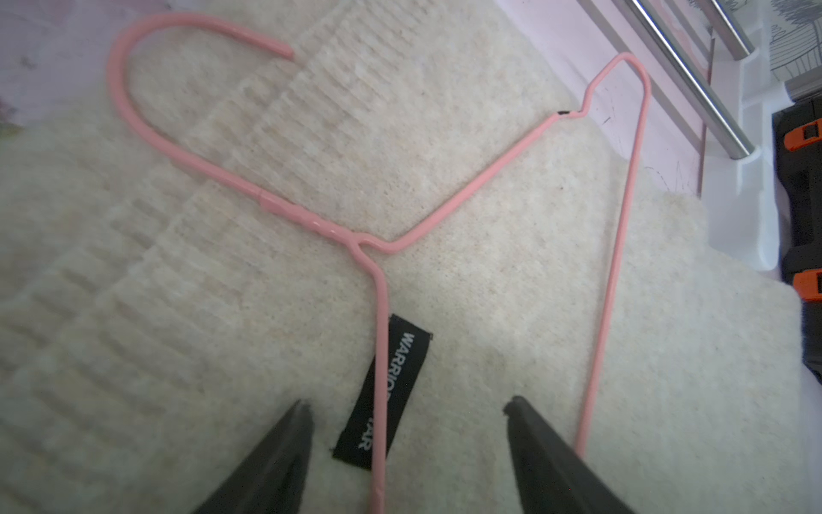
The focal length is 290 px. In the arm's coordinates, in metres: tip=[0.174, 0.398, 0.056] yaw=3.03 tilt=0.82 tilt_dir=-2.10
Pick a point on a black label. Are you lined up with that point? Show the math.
Black label: pixel (404, 356)
Going straight down, the gripper lands at: (398, 409)
Gap right in the image ≈ 0.002 m
Gap up in the image ≈ 0.017 m
Image right, in the arm's axes = (cos(yaw), sin(yaw)) = (cos(3.03), sin(3.03)) = (-0.994, 0.111)
Image up, in the arm's axes = (-sin(yaw), cos(yaw)) = (-0.111, -0.994)
Move = gap right × image right + gap up × image up = 0.002 × (-0.994, 0.111) + 0.017 × (-0.111, -0.994) = (-0.004, -0.017) m
Target = tip + move = (0.174, 0.398) + (-0.004, -0.017) = (0.170, 0.381) m
Distance to move = √((-0.004)² + (-0.017)²) = 0.017 m
Lined up (within 0.02 m)? 0.017 < 0.02, so yes
